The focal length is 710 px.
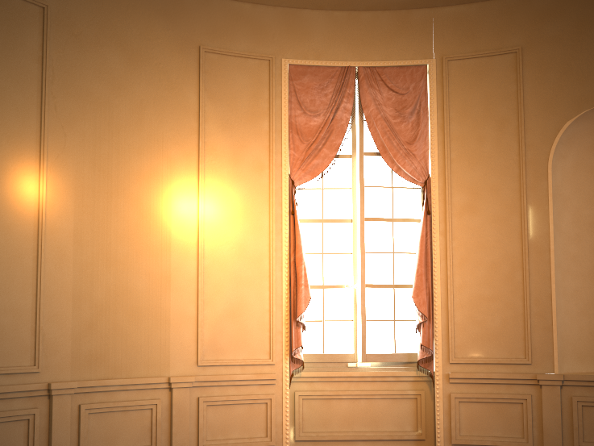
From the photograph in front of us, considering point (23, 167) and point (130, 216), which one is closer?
point (23, 167)

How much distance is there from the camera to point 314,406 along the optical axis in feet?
21.4

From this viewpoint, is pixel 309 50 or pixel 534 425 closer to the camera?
pixel 534 425

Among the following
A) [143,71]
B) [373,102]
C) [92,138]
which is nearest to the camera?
[92,138]

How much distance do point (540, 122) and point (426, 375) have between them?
2.47m

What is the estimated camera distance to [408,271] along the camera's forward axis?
668 centimetres

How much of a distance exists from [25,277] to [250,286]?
6.30ft

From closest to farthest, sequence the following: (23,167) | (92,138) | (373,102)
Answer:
(23,167)
(92,138)
(373,102)

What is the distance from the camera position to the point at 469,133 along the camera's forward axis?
21.5 ft

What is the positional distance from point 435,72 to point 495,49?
56cm

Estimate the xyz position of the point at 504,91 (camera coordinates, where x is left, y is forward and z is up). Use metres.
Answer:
(-1.86, 6.51, 1.18)

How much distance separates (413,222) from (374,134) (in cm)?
90

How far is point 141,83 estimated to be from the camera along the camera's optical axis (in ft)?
20.1

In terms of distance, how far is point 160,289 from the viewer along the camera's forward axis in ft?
19.6

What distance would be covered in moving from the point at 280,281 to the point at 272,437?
138cm

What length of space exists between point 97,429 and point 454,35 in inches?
183

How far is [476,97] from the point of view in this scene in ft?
21.6

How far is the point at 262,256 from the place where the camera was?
640cm

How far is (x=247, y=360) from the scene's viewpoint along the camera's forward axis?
244 inches

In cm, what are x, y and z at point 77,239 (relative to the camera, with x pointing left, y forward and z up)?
(171, 560, -13)

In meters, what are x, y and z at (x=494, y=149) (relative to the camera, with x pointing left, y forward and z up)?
(-1.77, 6.47, 0.65)

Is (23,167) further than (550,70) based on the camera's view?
No

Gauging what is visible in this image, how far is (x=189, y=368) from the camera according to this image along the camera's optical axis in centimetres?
601
